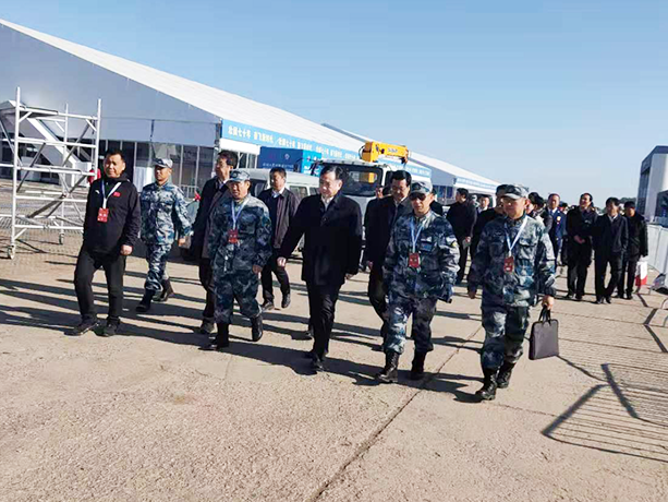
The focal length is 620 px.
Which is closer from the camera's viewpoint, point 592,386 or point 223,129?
point 592,386

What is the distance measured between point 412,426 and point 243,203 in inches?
109

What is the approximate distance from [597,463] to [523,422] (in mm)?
712

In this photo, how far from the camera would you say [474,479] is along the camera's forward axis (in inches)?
149

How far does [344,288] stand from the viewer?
10.7m

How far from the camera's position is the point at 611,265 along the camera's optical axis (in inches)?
466

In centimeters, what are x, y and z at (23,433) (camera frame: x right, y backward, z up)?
(-192, -373, -113)

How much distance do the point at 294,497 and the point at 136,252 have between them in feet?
32.5

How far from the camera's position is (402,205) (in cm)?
674

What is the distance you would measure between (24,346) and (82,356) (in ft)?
1.95

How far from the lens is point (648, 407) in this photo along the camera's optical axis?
18.1 ft

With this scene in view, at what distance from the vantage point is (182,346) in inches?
238

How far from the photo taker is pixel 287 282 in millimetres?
8187

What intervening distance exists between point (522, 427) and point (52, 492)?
3.31 m

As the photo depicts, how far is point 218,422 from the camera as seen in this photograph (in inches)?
166

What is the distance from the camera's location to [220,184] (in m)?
7.56

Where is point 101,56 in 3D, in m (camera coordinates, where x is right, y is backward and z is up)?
(-13.84, -35.97, 11.59)

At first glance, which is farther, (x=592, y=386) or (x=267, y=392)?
(x=592, y=386)

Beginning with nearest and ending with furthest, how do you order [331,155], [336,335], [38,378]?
[38,378] < [336,335] < [331,155]

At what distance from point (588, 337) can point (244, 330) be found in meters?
4.66

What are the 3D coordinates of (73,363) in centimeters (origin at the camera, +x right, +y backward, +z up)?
(-222, -517, -96)

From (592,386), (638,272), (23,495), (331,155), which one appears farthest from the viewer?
(331,155)

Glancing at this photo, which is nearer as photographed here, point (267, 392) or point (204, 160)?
point (267, 392)
